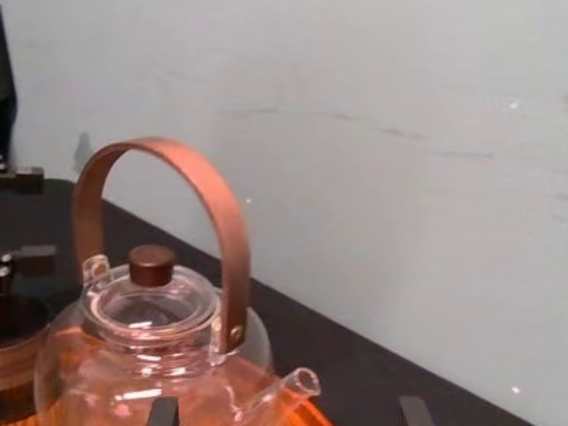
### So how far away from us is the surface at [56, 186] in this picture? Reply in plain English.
798 mm from the camera.

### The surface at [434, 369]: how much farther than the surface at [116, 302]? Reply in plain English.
About 136 mm further away.

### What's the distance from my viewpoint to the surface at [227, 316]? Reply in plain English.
Maybe 271 mm.

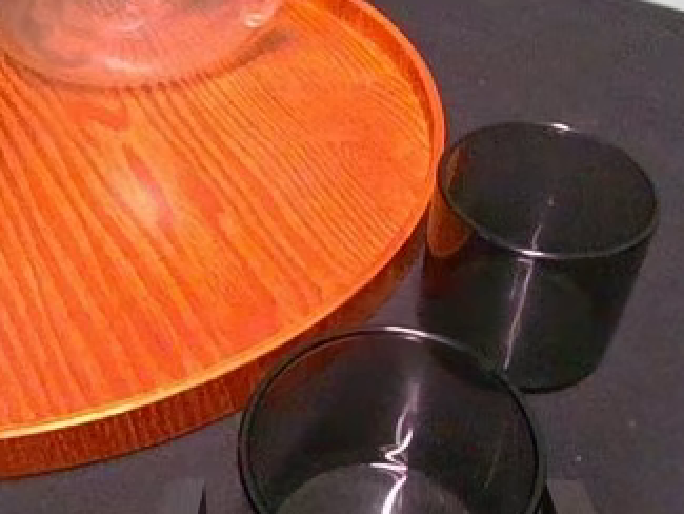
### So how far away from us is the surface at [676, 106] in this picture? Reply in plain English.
384 mm from the camera.

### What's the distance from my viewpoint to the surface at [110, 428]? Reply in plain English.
Maybe 232 mm.

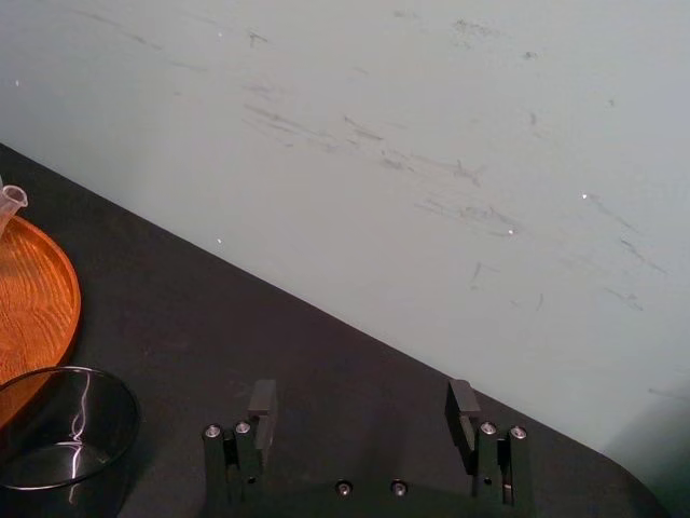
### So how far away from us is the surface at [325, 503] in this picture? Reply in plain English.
118 mm from the camera.

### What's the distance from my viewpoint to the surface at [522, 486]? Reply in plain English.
Maybe 137 mm.

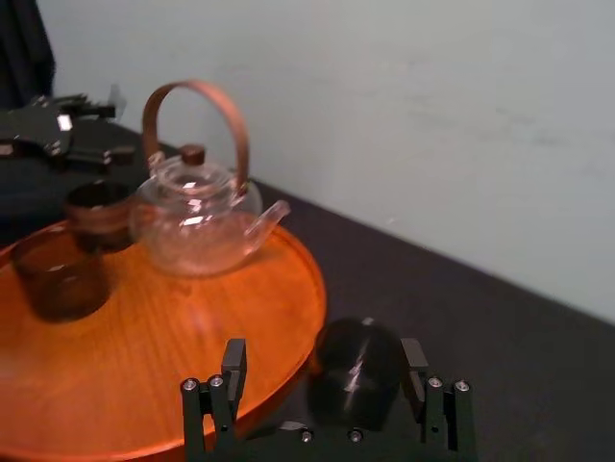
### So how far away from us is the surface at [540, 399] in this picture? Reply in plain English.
317 mm from the camera.

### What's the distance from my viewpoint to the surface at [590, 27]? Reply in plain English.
Maybe 344 mm.

